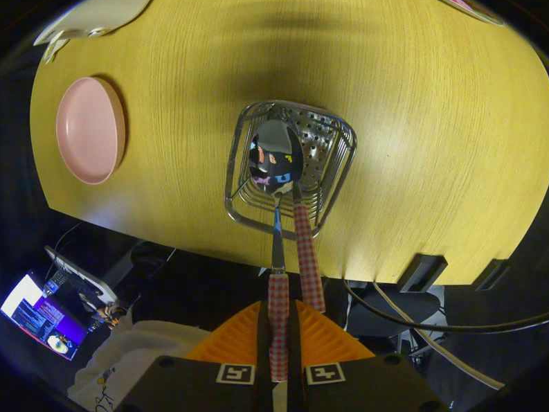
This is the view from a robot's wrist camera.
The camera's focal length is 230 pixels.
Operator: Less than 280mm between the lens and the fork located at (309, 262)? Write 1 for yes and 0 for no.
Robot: 1
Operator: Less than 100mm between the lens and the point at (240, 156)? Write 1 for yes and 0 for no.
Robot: 0
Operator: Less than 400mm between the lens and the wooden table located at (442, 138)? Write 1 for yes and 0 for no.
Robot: 1
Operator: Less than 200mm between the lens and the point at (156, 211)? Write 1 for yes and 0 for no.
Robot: 0
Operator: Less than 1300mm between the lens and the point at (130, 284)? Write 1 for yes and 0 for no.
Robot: 1
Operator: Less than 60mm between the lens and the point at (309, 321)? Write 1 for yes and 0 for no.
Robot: 0
